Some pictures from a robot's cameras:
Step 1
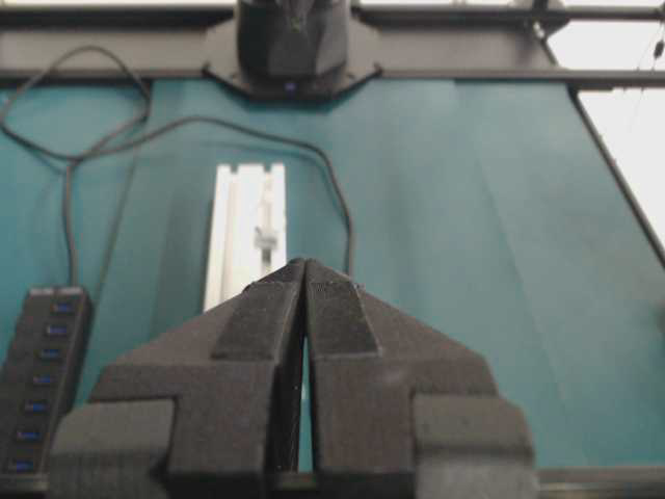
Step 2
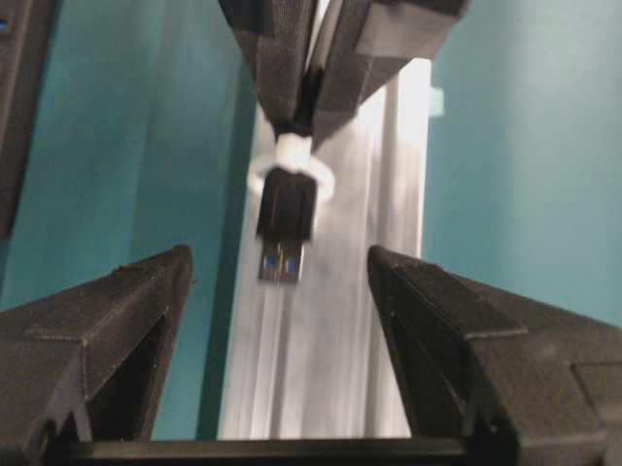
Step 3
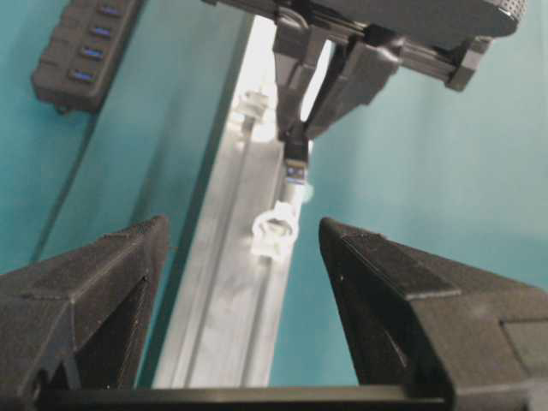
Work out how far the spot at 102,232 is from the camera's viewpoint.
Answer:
The depth is 341 millimetres.
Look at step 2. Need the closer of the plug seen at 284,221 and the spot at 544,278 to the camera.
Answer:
The plug seen at 284,221, I think.
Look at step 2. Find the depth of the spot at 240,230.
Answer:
231 millimetres or so.
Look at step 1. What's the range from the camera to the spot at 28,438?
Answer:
I'd say 412 millimetres.
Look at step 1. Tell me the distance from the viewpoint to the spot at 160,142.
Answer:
It's 641 millimetres away.
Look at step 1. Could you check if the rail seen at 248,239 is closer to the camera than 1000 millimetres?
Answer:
yep
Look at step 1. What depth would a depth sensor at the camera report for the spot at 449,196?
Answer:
It's roughly 596 millimetres from the lens.
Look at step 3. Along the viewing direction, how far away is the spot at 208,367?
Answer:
Close to 304 millimetres.
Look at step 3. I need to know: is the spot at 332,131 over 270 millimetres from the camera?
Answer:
yep
